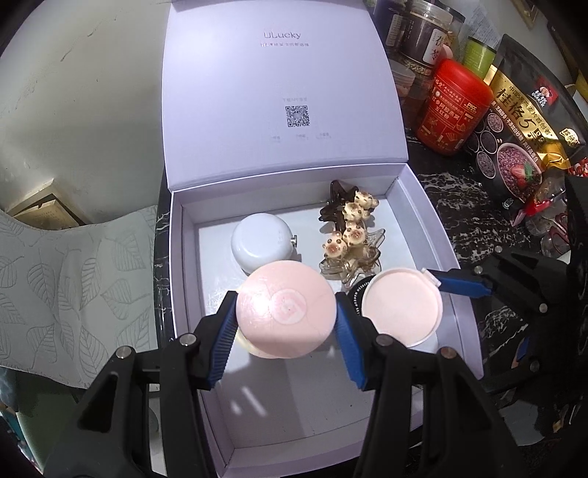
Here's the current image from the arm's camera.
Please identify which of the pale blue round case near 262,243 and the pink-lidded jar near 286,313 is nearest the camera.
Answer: the pink-lidded jar
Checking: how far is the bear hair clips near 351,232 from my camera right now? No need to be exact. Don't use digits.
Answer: seventeen centimetres
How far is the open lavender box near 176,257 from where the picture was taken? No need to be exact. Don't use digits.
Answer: fifteen centimetres
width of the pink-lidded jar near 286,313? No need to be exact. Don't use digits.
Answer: five centimetres
